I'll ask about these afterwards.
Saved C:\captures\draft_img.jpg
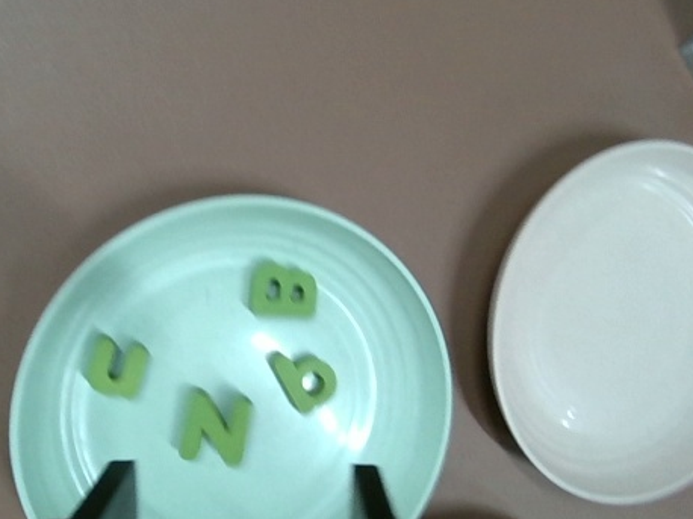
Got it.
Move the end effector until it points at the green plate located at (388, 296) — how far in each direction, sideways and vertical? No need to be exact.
6 centimetres to the right and 5 centimetres up.
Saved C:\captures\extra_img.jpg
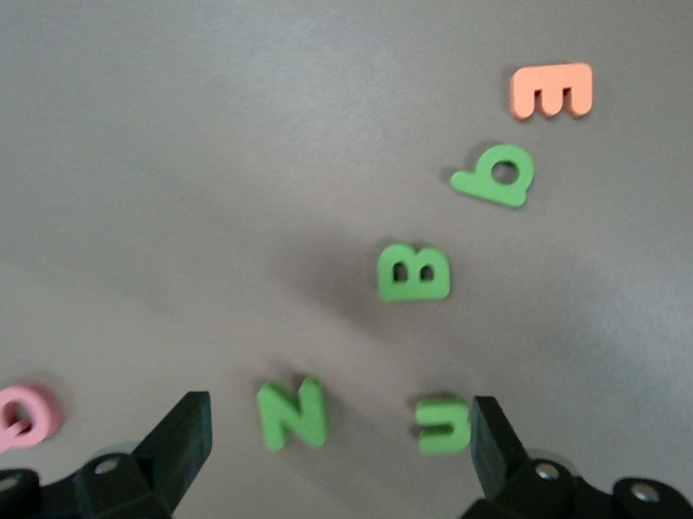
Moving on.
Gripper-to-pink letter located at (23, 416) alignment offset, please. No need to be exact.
Roughly 17 centimetres to the left and 3 centimetres down.
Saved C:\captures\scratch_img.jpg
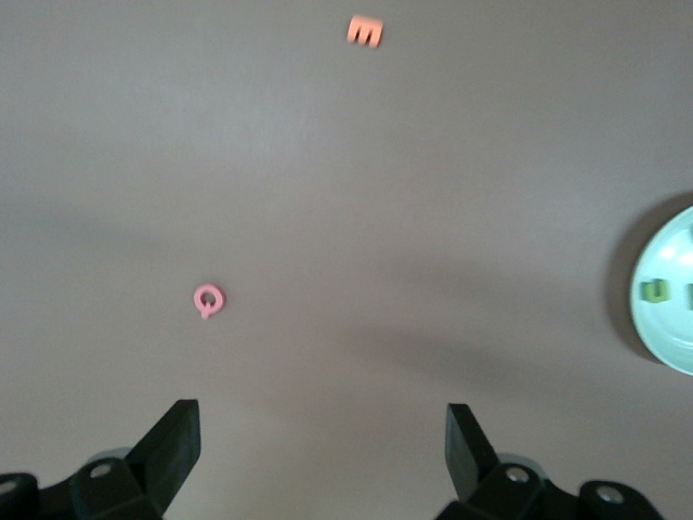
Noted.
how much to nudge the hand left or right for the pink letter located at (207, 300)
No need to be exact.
About 15 centimetres to the left, I think.
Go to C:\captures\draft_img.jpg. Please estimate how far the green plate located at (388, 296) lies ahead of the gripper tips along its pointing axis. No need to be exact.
12 centimetres.
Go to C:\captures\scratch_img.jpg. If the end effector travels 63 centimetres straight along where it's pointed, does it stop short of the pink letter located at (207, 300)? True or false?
False.
